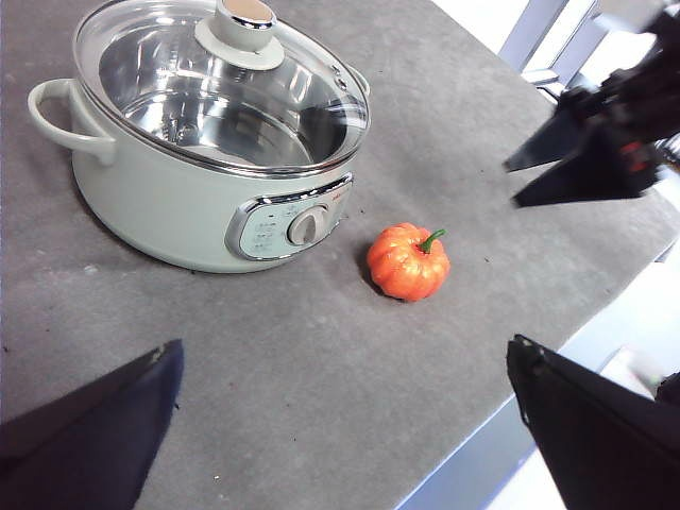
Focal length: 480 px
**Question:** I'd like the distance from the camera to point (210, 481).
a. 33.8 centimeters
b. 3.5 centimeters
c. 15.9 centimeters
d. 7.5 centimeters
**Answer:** a. 33.8 centimeters

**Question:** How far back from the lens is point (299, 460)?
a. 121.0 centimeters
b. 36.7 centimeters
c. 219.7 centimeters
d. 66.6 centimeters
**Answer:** b. 36.7 centimeters

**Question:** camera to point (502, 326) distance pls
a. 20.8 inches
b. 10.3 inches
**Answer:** a. 20.8 inches

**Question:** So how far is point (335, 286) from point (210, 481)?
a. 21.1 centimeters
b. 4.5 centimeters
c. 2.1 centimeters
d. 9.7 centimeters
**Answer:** a. 21.1 centimeters

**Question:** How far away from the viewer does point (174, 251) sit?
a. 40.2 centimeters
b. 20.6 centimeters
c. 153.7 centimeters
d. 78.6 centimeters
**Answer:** a. 40.2 centimeters

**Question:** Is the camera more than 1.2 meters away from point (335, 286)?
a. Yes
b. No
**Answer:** b. No

